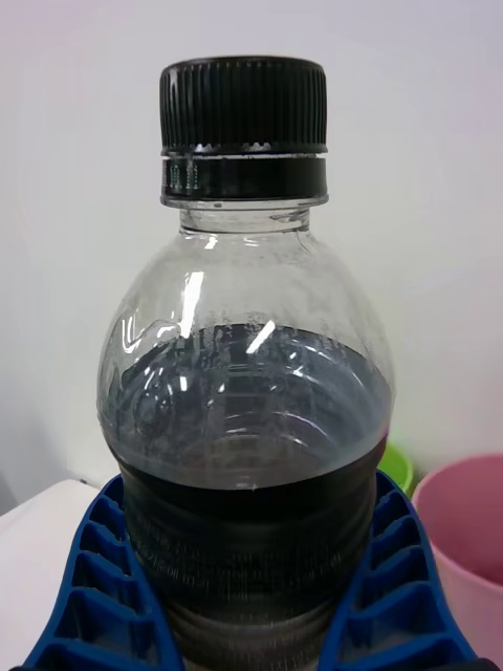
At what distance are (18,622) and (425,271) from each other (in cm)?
73.2

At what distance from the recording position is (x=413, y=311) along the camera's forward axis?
40.1cm

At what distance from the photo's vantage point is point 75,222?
0.683 m

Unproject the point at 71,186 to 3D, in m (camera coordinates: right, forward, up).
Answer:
(-0.281, 0.656, 0.245)

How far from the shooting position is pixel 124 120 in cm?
54.4

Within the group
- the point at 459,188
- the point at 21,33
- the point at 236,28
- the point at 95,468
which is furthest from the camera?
the point at 95,468

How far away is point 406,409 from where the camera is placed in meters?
0.439

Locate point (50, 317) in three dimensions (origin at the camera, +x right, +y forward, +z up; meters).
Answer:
(-0.402, 0.840, 0.044)

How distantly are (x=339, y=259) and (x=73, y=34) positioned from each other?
472 millimetres

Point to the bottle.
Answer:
[246, 440]

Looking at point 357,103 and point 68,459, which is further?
point 68,459

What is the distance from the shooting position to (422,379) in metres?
0.418

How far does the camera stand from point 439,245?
0.368 metres

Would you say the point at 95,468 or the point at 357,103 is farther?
the point at 95,468

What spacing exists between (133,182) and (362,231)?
33.8 cm

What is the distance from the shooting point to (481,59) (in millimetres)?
312

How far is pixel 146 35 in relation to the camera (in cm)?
48.0

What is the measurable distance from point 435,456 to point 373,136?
1.080 feet

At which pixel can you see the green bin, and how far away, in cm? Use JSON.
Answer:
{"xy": [396, 468], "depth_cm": 43.7}

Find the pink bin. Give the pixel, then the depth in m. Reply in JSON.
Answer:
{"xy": [461, 545], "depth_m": 0.373}
